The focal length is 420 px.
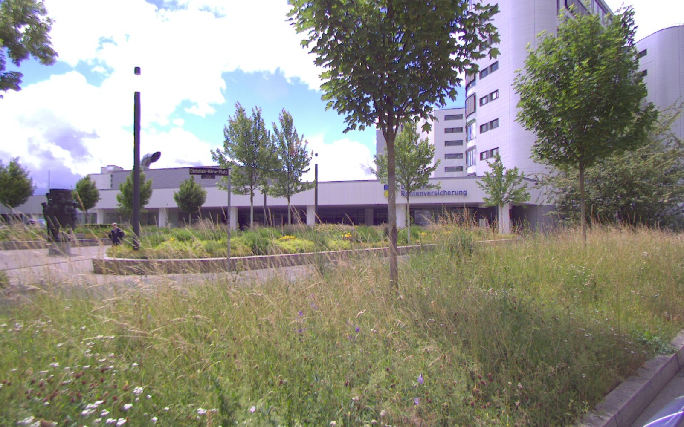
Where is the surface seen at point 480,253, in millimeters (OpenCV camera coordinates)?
(2727, 761, 8550)

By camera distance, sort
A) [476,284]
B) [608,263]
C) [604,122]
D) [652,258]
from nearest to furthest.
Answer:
[476,284] → [608,263] → [652,258] → [604,122]

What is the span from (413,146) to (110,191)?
147 ft

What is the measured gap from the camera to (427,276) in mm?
6990

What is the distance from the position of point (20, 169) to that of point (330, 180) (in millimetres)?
27274

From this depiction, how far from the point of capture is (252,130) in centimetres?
1991

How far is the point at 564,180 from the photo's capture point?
19.0 m

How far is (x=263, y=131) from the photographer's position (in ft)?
64.3

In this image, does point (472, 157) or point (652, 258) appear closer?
point (652, 258)

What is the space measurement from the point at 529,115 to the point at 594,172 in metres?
8.64

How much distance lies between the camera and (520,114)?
1290 cm

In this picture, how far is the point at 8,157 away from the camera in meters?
29.6

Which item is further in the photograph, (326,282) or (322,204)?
(322,204)

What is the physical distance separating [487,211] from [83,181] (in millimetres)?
37612

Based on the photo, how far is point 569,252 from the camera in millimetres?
7997

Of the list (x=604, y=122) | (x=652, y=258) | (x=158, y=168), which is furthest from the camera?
(x=158, y=168)

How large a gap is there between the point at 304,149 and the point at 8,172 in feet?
76.1

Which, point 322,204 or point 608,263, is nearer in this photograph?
point 608,263

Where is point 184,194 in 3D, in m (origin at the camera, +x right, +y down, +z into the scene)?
(-15.42, -1.80, 40.51)

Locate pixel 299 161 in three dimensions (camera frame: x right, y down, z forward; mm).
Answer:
(-2309, -2667, 22636)

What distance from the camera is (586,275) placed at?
7032 millimetres

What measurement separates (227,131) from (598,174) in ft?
57.8

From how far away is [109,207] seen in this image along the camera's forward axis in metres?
53.1
